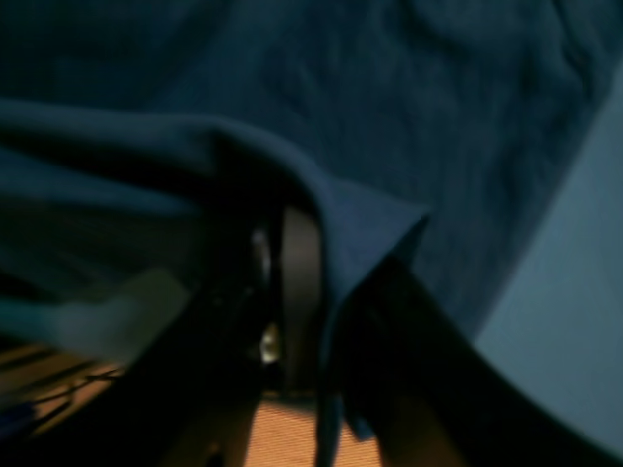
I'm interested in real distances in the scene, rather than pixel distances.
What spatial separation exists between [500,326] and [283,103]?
0.409ft

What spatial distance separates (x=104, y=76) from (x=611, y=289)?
0.226 metres

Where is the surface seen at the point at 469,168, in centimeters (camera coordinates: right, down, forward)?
(6.1, -2.5, 18.0)

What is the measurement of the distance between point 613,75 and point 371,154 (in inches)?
3.69

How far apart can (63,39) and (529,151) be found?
0.202 metres

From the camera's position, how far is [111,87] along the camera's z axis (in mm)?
203

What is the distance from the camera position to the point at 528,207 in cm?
17.8

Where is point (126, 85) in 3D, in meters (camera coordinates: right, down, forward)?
(-0.080, -0.064, 0.202)

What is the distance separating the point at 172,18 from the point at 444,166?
0.129 m

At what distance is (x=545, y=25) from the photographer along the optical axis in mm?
176

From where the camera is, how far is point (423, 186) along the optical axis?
0.181 m

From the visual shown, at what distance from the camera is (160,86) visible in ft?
0.654

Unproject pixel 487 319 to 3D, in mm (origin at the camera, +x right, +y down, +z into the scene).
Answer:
(69, 34, 179)

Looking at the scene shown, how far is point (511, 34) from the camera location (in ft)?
0.580

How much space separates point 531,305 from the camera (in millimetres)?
178

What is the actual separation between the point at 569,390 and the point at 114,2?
245 mm

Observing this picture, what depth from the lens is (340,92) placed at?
0.188 metres

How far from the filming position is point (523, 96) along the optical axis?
0.177m
